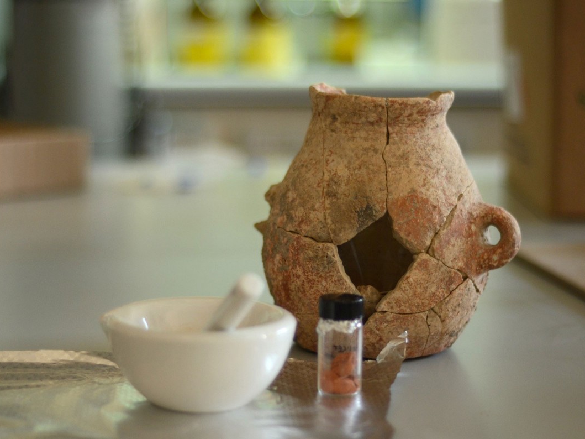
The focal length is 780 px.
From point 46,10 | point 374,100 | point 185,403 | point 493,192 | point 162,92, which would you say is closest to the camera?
point 185,403

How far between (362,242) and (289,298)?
0.35 feet

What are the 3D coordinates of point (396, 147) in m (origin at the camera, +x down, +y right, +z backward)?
(-0.05, 0.08, -0.57)

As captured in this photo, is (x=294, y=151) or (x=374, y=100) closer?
(x=374, y=100)

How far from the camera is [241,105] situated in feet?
8.92

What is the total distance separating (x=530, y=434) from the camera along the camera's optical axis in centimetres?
47

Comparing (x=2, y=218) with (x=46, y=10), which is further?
(x=46, y=10)

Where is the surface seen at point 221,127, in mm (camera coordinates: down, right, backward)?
(-327, -253, -2769)

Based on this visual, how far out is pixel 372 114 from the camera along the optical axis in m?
0.57

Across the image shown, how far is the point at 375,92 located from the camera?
2685 mm

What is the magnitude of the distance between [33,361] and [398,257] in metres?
0.30

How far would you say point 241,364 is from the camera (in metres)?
0.46

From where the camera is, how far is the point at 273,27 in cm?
272

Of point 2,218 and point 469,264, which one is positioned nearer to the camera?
point 469,264

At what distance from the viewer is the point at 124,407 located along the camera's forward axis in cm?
49

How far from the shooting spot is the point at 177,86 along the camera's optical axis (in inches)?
105

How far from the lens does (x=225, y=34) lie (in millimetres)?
2771

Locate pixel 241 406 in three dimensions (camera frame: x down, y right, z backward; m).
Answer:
(0.12, -0.03, -0.49)

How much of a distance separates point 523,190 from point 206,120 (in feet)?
5.03

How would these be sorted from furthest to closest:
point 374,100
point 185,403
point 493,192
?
1. point 493,192
2. point 374,100
3. point 185,403

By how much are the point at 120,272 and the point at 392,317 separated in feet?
1.56

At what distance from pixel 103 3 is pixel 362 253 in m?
1.71

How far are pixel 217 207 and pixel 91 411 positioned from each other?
1.01 m
